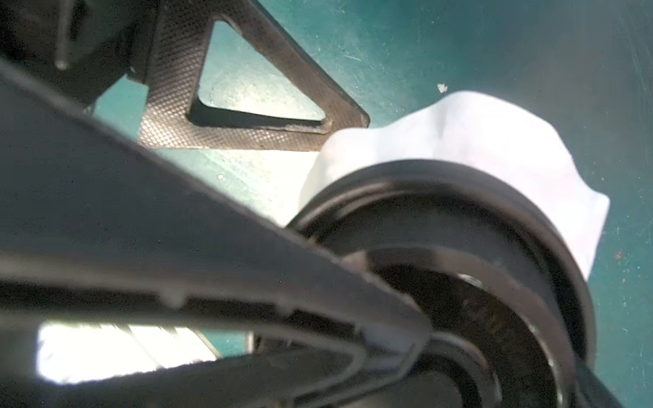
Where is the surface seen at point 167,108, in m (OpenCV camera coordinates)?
(-0.049, -0.029, 0.128)

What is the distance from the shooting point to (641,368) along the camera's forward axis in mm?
246

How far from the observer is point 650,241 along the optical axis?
22.3 centimetres

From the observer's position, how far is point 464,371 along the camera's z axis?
0.075 metres

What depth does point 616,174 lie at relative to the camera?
0.718 feet

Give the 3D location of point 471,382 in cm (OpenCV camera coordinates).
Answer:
(3.0, 3.5, 7.5)

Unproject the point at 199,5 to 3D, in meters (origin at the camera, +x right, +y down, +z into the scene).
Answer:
(-0.035, -0.054, 0.111)

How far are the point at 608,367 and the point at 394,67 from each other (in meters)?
0.262

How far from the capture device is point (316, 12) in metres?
0.245

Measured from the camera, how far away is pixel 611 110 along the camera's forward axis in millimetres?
210

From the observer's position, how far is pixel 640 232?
22.3 cm

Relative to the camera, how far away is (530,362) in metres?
0.072

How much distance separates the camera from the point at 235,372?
62 mm

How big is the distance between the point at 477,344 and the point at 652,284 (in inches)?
10.11

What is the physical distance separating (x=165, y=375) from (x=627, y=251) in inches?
11.40

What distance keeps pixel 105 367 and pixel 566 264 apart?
368 mm
